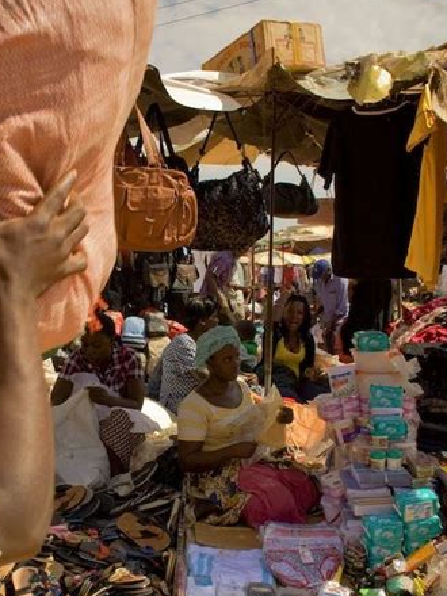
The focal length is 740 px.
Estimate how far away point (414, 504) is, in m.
3.684
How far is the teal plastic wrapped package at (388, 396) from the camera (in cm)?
387.7
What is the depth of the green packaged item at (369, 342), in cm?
409.8
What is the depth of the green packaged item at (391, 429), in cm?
389.8
